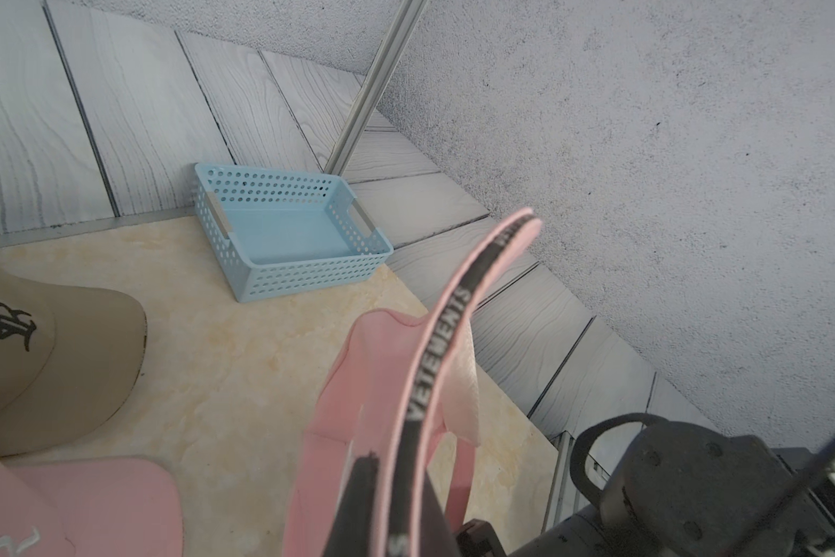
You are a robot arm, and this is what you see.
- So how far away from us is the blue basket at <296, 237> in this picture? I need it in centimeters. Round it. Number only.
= 66
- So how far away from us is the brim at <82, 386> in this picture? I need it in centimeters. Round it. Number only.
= 33
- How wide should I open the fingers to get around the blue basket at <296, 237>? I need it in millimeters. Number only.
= 210
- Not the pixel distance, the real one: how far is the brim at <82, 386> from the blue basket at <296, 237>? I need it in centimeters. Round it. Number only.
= 38
